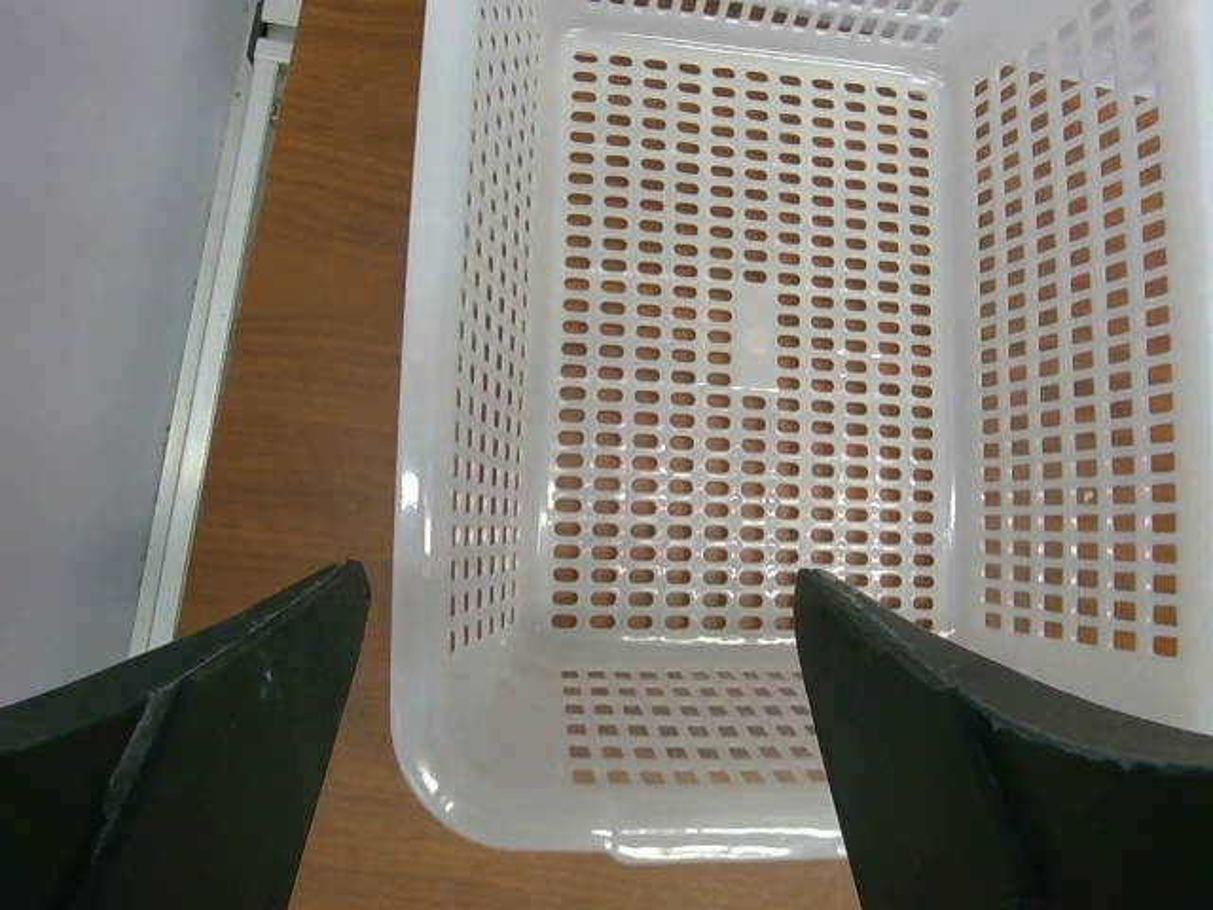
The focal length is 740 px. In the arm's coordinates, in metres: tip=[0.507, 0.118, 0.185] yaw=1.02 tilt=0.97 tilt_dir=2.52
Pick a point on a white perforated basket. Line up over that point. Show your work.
White perforated basket: pixel (789, 285)
Spot straight below the gripper: (551, 569)
Error right in the image ≈ 0.105 m
Error up in the image ≈ 0.125 m
Image right, in the arm's axes = (cos(yaw), sin(yaw)) = (cos(1.02), sin(1.02)) = (0.523, 0.852)
Image up, in the arm's axes = (-sin(yaw), cos(yaw)) = (-0.852, 0.523)
Move = error right * image right + error up * image up = 0.105 * (0.523, 0.852) + 0.125 * (-0.852, 0.523) = (-0.052, 0.155) m
Goal = tip + move = (0.507, 0.118) + (-0.052, 0.155) = (0.455, 0.273) m
Length of the move = sqrt((-0.052)^2 + 0.155^2) = 0.163 m
Already lined up (within 0.02 m)? 0.163 >= 0.02, so no
